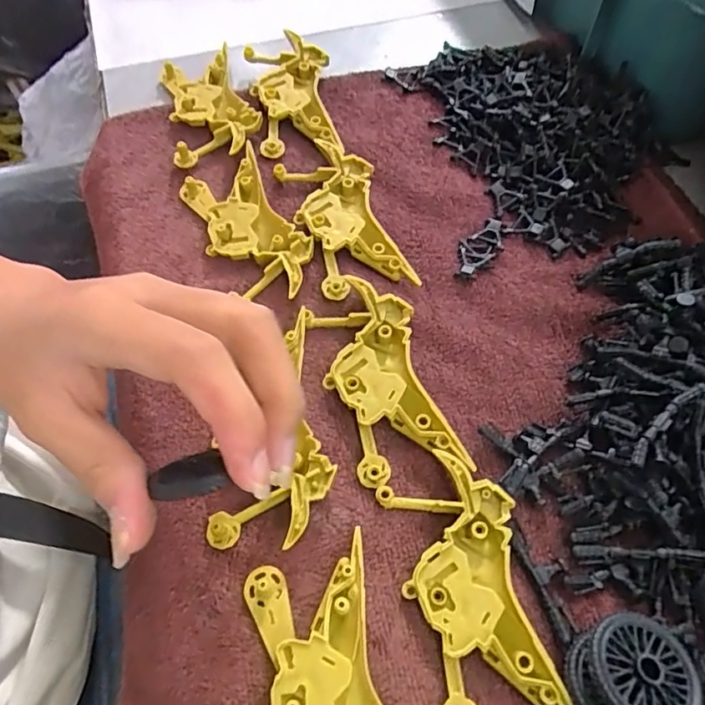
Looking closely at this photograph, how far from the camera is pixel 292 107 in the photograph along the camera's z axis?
33.4 cm

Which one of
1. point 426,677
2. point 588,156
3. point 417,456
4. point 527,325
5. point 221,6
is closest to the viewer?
point 426,677

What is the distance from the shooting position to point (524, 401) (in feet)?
0.828

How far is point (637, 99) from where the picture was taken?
0.307 metres

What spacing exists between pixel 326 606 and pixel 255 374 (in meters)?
0.103

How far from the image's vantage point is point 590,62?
1.131 ft

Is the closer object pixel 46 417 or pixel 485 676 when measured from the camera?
pixel 46 417

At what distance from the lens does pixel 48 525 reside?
311mm

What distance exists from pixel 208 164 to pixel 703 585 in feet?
1.045

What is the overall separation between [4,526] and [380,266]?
0.252 meters

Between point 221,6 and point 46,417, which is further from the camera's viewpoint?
point 221,6

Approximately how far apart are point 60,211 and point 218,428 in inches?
16.02

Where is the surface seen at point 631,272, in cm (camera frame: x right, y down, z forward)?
(14.1, -4.0, 27.3)

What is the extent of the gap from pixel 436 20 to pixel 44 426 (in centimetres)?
40.1

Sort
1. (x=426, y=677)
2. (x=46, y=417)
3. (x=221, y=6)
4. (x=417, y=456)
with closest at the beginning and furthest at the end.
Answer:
1. (x=46, y=417)
2. (x=426, y=677)
3. (x=417, y=456)
4. (x=221, y=6)

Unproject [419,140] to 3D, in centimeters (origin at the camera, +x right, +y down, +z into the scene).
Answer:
(4.2, -13.1, 33.5)

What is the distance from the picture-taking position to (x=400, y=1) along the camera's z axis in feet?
1.402

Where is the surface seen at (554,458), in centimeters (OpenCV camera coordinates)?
(8.7, 4.6, 23.3)

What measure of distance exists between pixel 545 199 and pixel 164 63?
266mm

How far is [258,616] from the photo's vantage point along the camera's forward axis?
0.210 m

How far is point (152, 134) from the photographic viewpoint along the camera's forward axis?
337 millimetres

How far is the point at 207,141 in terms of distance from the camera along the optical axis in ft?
1.072

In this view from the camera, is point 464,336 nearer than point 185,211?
Yes
